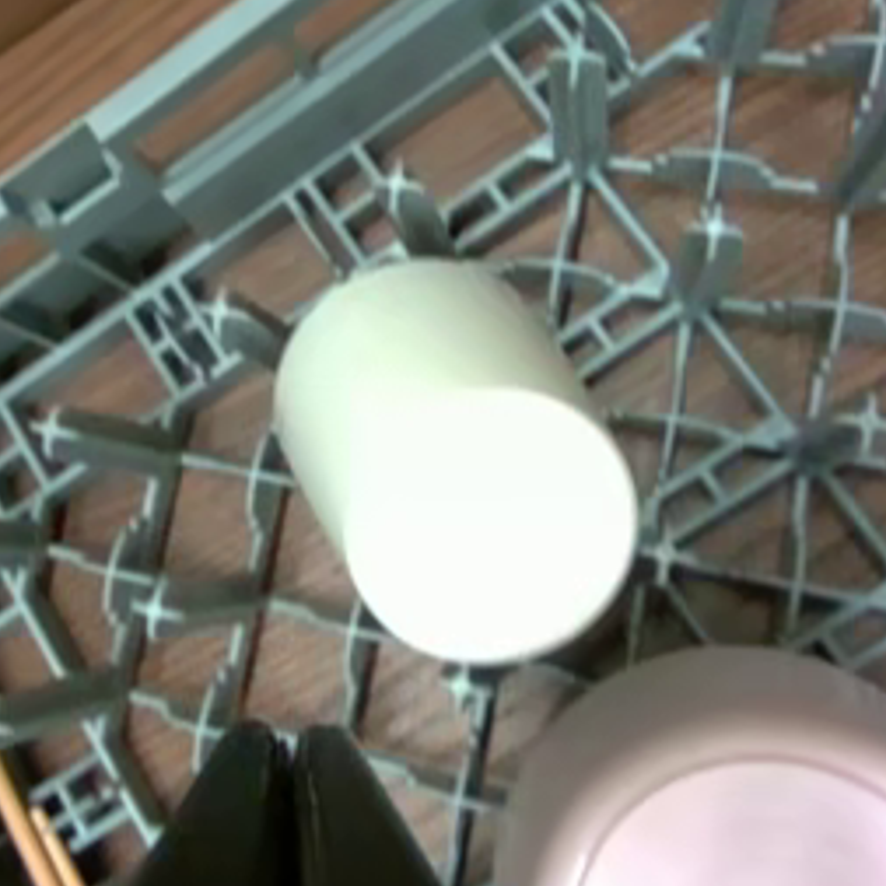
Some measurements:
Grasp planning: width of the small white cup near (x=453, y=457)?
5.6 cm

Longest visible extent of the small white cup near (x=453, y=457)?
8.7 cm

